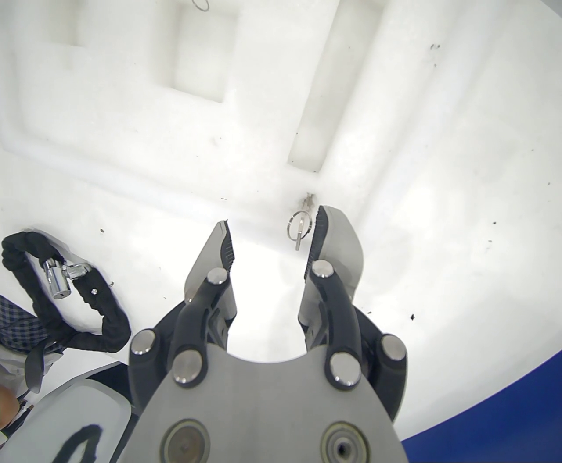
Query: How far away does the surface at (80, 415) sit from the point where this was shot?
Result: 0.352 meters
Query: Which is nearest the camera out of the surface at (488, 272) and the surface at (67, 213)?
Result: the surface at (488, 272)
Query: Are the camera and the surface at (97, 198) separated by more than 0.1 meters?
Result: yep
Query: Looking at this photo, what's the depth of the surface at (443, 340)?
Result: 0.212 meters
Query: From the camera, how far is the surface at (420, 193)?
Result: 0.155 meters
